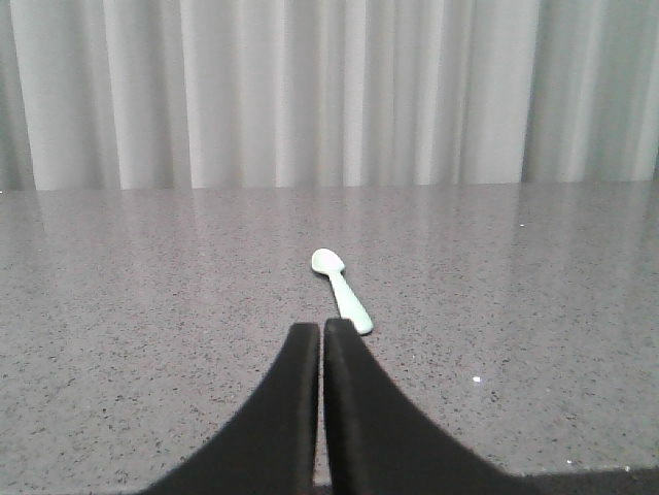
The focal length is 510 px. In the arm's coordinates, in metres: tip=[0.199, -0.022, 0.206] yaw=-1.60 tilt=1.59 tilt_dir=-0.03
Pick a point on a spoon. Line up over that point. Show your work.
Spoon: pixel (325, 262)
Going straight down, the gripper lands: below the picture
Offset right in the picture ≈ 0.017 m
Offset up in the picture ≈ 0.354 m
Picture right, in the arm's axes = (cos(yaw), sin(yaw)) = (cos(-1.60), sin(-1.60)) = (-0.029, -1.000)
Picture up, in the arm's axes = (-sin(yaw), cos(yaw)) = (1.000, -0.029)
Move = offset right * picture right + offset up * picture up = 0.017 * (-0.029, -1.000) + 0.354 * (1.000, -0.029) = (0.354, -0.027) m
Target = tip + move = (0.199, -0.022) + (0.354, -0.027) = (0.553, -0.049) m
Distance to move = sqrt(0.354^2 + (-0.027)^2) = 0.355 m
Already lined up (within 0.02 m)? 0.355 >= 0.02, so no
